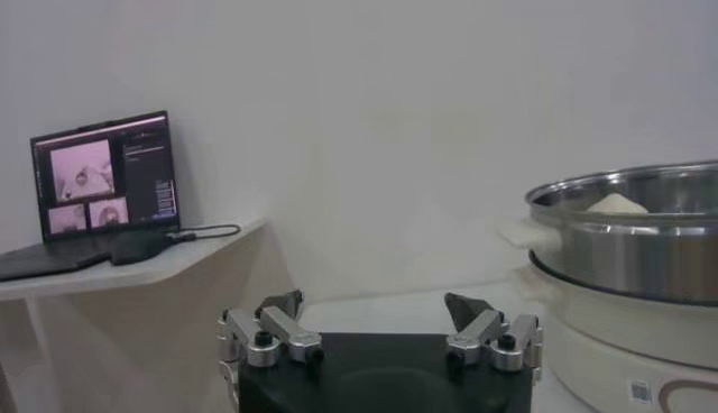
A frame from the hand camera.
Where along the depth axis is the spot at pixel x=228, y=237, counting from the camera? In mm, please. around 638mm
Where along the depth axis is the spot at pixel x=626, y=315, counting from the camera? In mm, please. around 323mm
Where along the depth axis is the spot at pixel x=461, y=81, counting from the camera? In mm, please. around 704mm
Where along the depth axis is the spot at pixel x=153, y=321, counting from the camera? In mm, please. around 891mm
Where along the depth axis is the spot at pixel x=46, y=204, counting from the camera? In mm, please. around 855mm
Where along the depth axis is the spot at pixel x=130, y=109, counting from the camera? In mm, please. around 835mm
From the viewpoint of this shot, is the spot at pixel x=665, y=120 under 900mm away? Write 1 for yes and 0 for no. 1
